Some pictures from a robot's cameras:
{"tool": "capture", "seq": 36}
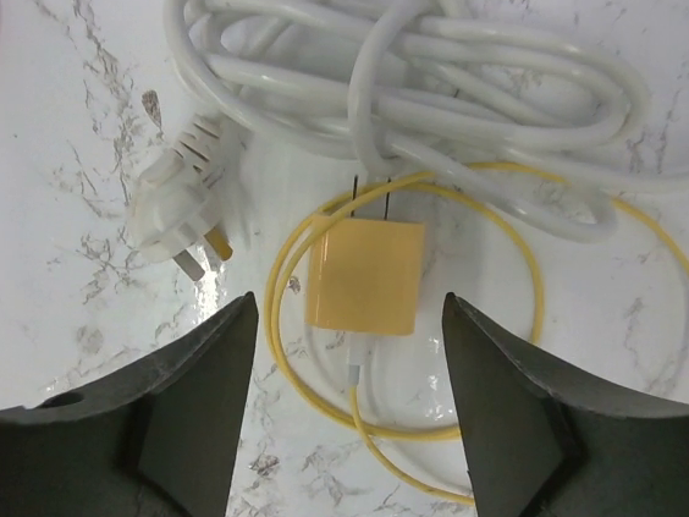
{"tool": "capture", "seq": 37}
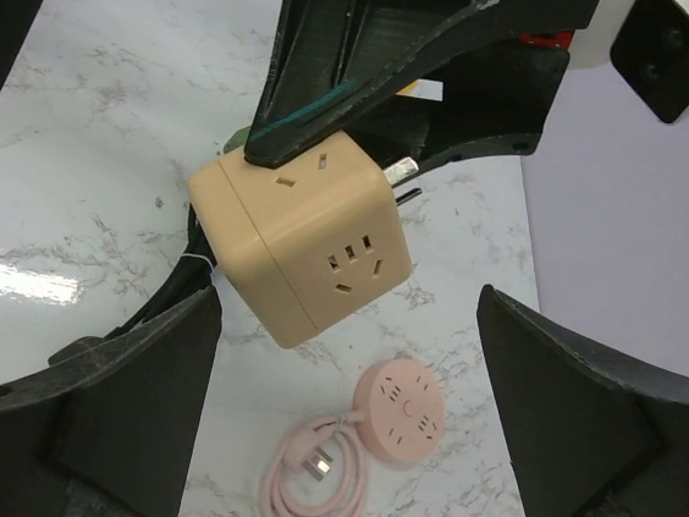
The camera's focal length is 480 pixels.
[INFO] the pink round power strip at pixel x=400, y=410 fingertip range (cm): 36
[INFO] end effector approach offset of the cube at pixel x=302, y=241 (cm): 1
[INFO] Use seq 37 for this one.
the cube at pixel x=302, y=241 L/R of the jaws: left
